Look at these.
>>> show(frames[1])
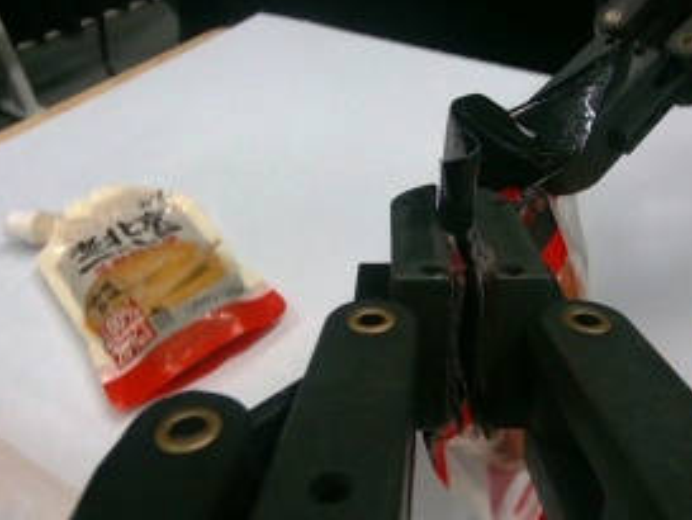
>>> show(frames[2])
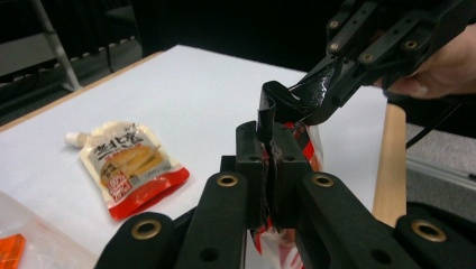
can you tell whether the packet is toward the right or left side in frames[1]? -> Left.
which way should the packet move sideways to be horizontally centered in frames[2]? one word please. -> Right.
